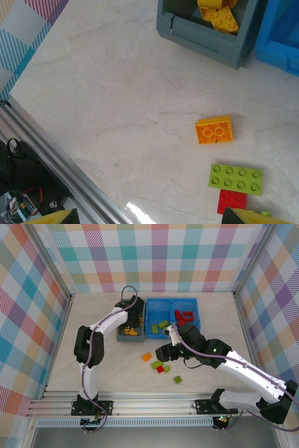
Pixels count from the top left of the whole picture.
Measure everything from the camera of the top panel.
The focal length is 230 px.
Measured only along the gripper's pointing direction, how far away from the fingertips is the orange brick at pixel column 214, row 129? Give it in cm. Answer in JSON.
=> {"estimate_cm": 21.8}
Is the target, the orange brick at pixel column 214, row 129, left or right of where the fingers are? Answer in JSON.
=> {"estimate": "right"}
